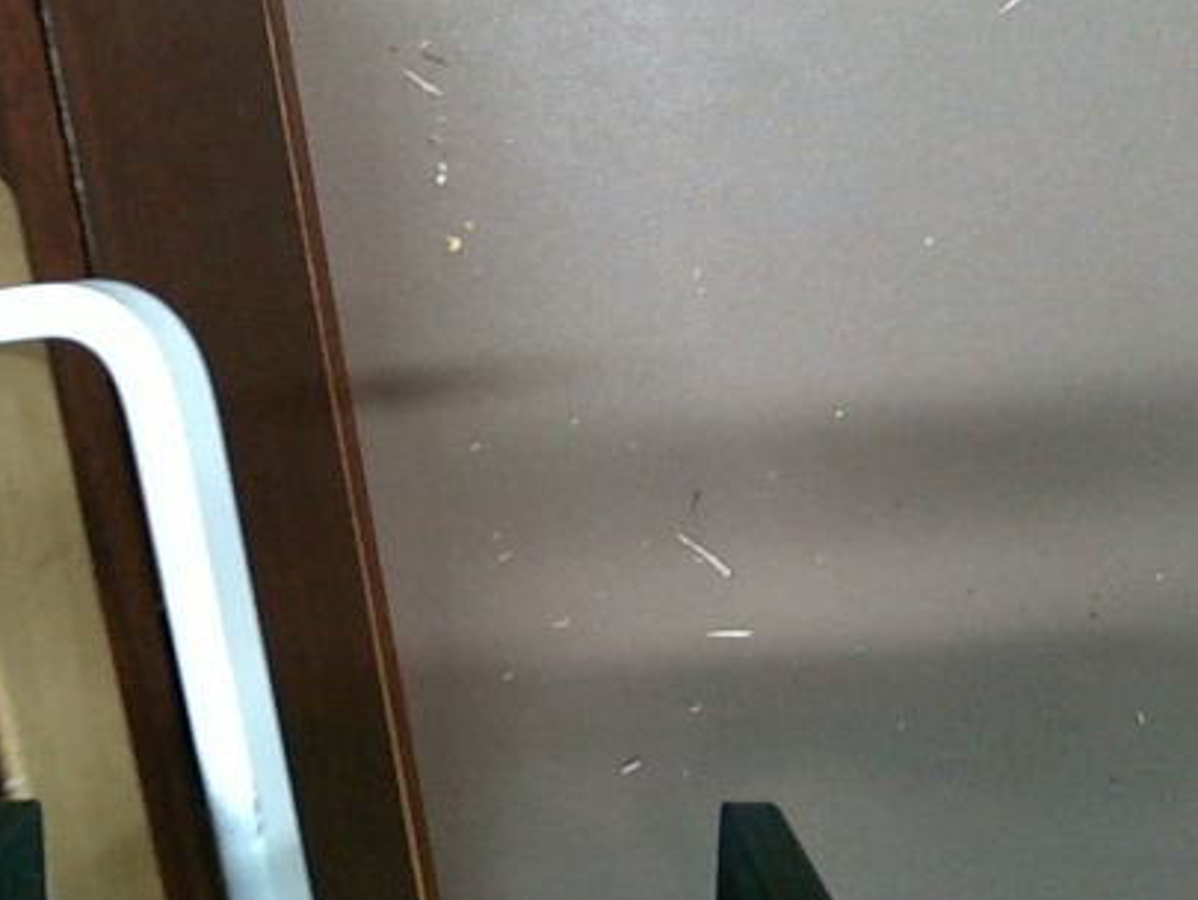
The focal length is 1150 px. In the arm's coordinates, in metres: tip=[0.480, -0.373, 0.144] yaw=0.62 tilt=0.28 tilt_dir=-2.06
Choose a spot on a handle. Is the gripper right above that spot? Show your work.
Handle: at (196, 575)
Spot straight below the gripper: (559, 523)
Gap right in the picture: about -0.024 m
Gap up in the picture: about 0.040 m, after correcting for the viewing angle (in raw pixels, the point is below the landing spot)
Picture right, in the arm's axes = (cos(yaw), sin(yaw)) = (cos(0.62), sin(0.62)) = (0.814, 0.581)
Picture up, in the arm's axes = (-sin(yaw), cos(yaw)) = (-0.581, 0.814)
Move = gap right * picture right + gap up * picture up = -0.024 * (0.814, 0.581) + 0.040 * (-0.581, 0.814) = (-0.043, 0.019) m
New position = tip + move = (0.480, -0.373) + (-0.043, 0.019) = (0.437, -0.354) m
Distance to move = sqrt((-0.043)^2 + 0.019^2) = 0.047 m
Lined up (within 0.02 m)? 0.047 >= 0.02, so no
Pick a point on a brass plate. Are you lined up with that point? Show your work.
Brass plate: at (22, 519)
Spot straight below the gripper: (559, 523)
Gap right in the picture: about -0.052 m
Gap up in the picture: about 0.047 m
Picture right, in the arm's axes = (cos(yaw), sin(yaw)) = (cos(0.62), sin(0.62)) = (0.814, 0.581)
Picture up, in the arm's axes = (-sin(yaw), cos(yaw)) = (-0.581, 0.814)
Move = gap right * picture right + gap up * picture up = -0.052 * (0.814, 0.581) + 0.047 * (-0.581, 0.814) = (-0.070, 0.008) m
New position = tip + move = (0.480, -0.373) + (-0.070, 0.008) = (0.410, -0.365) m
Distance to move = sqrt((-0.070)^2 + 0.008^2) = 0.070 m
Lined up (within 0.02 m)? 0.070 >= 0.02, so no
